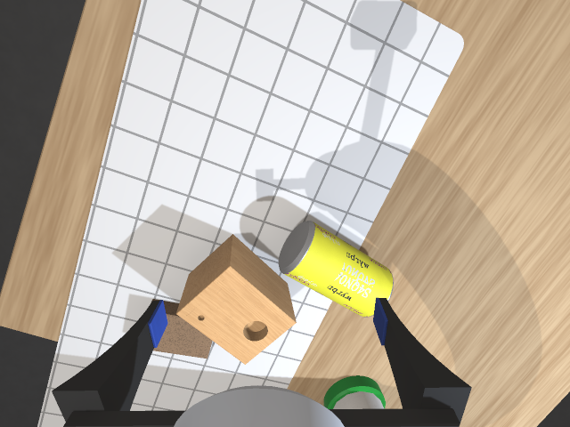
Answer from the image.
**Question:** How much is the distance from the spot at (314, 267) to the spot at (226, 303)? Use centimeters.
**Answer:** 9.6

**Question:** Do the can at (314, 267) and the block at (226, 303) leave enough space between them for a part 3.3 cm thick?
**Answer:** nope

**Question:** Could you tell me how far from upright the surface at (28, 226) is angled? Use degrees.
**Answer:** 90

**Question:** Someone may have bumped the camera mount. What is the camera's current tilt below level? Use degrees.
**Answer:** 69

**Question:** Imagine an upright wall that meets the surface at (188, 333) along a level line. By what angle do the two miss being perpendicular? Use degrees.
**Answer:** 0

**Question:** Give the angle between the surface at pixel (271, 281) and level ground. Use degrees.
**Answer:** 90

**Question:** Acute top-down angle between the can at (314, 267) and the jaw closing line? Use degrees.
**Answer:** 35

